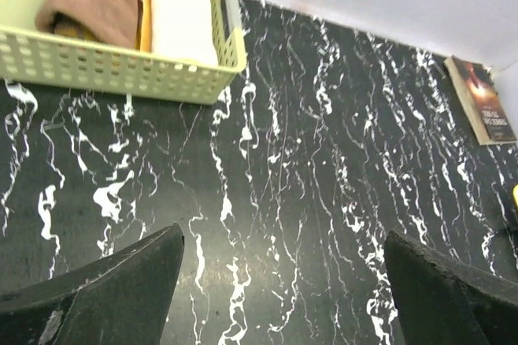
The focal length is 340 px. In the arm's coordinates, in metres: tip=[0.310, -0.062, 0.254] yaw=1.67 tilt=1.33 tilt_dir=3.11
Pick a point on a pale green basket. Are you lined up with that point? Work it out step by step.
Pale green basket: pixel (5, 50)
Going straight down, the gripper lands at: (172, 296)
Gap right in the picture ≈ -0.182 m
Gap up in the picture ≈ 0.192 m
Picture right, in the arm's axes = (cos(yaw), sin(yaw)) = (cos(1.67), sin(1.67)) = (-0.099, 0.995)
Picture up, in the arm's axes = (-sin(yaw), cos(yaw)) = (-0.995, -0.099)
Move = gap right × picture right + gap up × picture up = -0.182 × (-0.099, 0.995) + 0.192 × (-0.995, -0.099) = (-0.173, -0.200) m
Target = tip + move = (0.310, -0.062) + (-0.173, -0.200) = (0.137, -0.262) m
Distance to move = √((-0.173)² + (-0.200)²) = 0.264 m
Lined up (within 0.02 m)? 0.264 ≥ 0.02, so no
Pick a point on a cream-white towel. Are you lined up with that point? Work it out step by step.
Cream-white towel: pixel (182, 16)
Going straight down, the gripper lands at: (172, 296)
Gap right in the picture ≈ -0.044 m (as if seen from straight overhead; perspective puts the point's pixel right of the landing spot)
Gap up in the picture ≈ 0.305 m
Picture right, in the arm's axes = (cos(yaw), sin(yaw)) = (cos(1.67), sin(1.67)) = (-0.099, 0.995)
Picture up, in the arm's axes = (-sin(yaw), cos(yaw)) = (-0.995, -0.099)
Move = gap right × picture right + gap up × picture up = -0.044 × (-0.099, 0.995) + 0.305 × (-0.995, -0.099) = (-0.299, -0.074) m
Target = tip + move = (0.310, -0.062) + (-0.299, -0.074) = (0.011, -0.136) m
Distance to move = √((-0.299)² + (-0.074)²) = 0.308 m
Lined up (within 0.02 m)? 0.308 ≥ 0.02, so no
